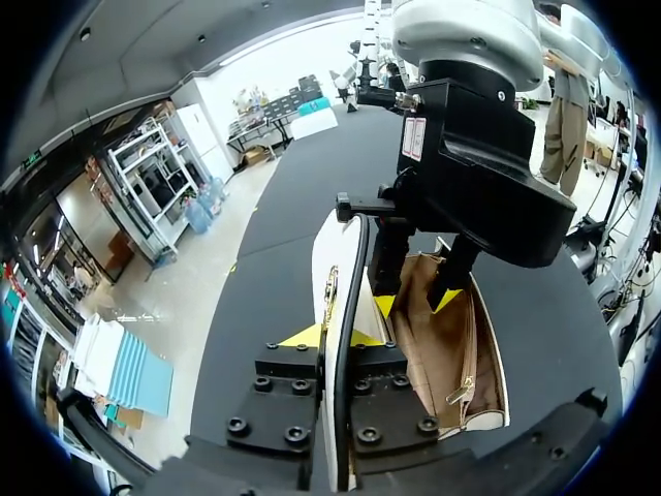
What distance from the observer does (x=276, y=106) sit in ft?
13.967

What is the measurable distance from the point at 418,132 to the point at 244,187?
4.067 meters

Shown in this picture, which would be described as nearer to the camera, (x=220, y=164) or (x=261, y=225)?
(x=261, y=225)

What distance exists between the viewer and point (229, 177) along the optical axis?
179.60 inches

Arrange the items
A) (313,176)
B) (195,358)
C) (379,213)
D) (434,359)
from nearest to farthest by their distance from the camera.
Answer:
(379,213) → (434,359) → (313,176) → (195,358)

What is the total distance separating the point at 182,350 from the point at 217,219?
2183 mm

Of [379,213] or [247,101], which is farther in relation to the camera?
[247,101]

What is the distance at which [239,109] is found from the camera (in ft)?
14.093

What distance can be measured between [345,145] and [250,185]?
124.97 inches

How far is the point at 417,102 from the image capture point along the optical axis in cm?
9.7

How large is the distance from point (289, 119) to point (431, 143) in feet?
17.296

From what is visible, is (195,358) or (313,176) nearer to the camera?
(313,176)

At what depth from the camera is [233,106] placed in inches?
167.06

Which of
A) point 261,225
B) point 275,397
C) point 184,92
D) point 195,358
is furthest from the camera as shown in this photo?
point 184,92

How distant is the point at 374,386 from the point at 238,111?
590.2 cm

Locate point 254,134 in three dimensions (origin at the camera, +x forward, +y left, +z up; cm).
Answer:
(451.7, 180.1, 264.4)

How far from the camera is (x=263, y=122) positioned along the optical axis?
4447 mm

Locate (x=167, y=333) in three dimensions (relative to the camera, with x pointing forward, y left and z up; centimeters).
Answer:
(155.6, 156.7, -84.3)

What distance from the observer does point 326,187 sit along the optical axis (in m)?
0.653

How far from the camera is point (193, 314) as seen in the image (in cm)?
164.3

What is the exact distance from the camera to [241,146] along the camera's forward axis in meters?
4.610

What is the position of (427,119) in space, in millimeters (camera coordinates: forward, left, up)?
(94, -51, 67)

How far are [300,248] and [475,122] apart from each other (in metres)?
0.431
